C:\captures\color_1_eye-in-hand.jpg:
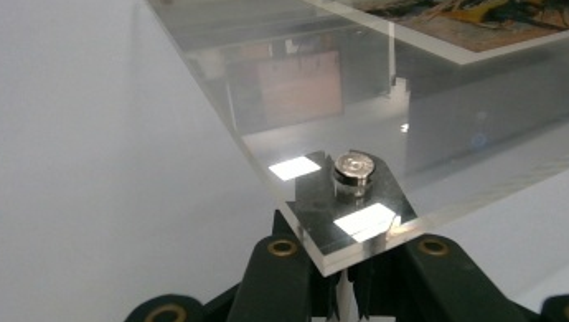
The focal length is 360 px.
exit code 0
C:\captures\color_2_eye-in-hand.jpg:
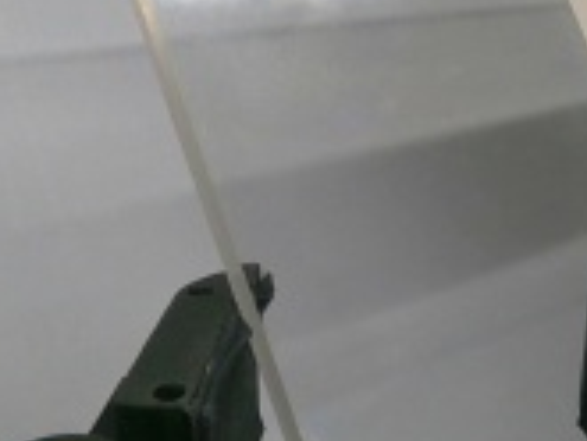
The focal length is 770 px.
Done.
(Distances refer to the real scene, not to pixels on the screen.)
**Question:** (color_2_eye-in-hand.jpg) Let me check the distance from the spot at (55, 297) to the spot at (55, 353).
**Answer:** 0.015 meters

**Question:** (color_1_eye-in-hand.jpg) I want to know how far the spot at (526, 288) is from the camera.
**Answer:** 0.124 meters

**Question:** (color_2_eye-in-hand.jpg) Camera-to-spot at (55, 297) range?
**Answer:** 0.178 meters

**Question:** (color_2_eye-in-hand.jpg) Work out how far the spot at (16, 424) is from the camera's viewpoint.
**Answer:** 0.156 meters

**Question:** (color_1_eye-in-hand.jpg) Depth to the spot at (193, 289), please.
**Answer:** 0.118 meters

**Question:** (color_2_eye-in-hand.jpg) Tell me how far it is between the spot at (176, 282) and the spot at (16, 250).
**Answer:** 0.037 meters

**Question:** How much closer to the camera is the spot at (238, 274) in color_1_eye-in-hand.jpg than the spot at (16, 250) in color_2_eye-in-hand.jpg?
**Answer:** 0.062 meters

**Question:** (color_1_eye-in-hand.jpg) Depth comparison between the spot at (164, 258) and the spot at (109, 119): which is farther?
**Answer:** The spot at (109, 119)

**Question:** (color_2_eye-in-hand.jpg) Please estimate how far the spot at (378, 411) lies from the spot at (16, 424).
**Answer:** 0.074 meters

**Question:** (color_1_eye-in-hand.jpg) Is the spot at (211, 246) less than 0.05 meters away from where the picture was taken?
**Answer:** Nope

